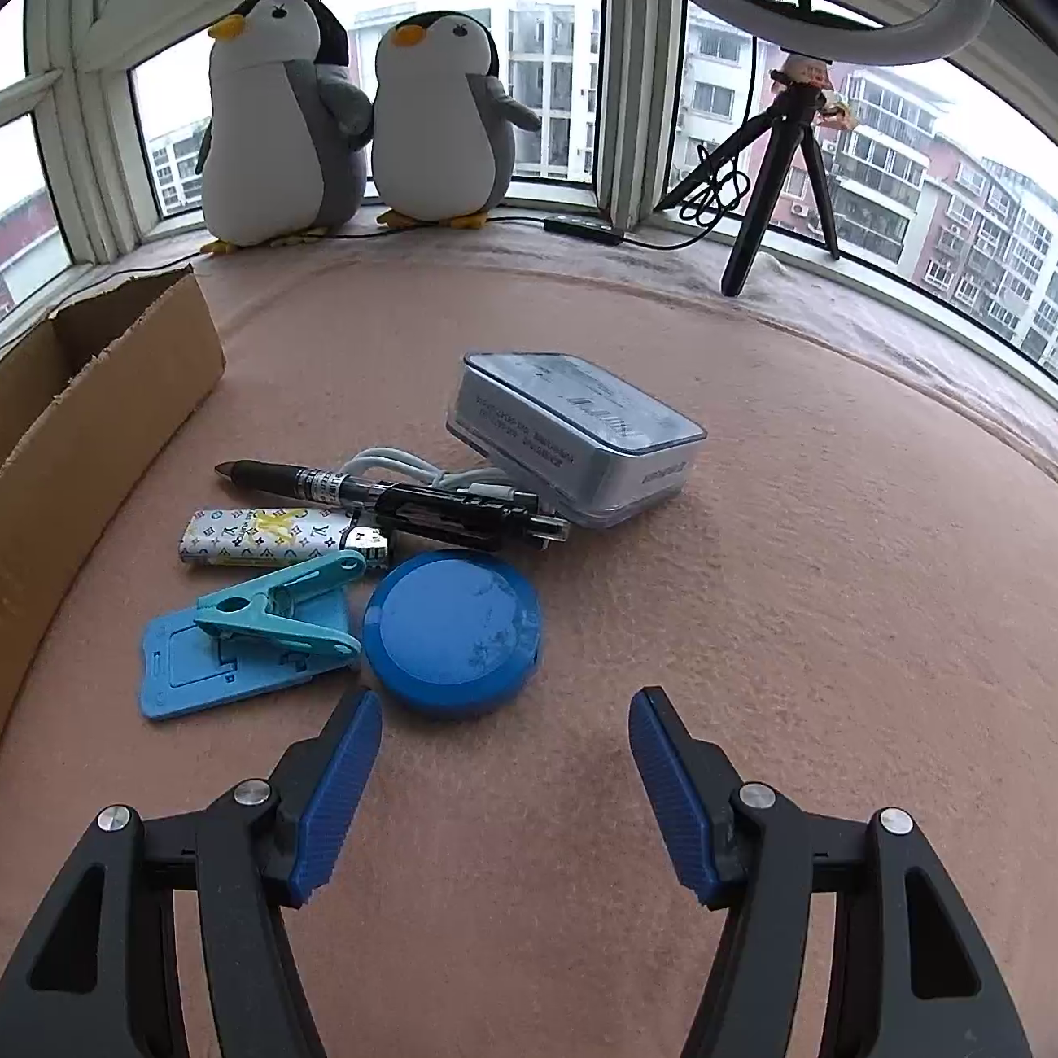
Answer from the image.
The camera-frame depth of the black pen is 14.6 cm.
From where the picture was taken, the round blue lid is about 13.5 cm away.
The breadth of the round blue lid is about 4.8 cm.
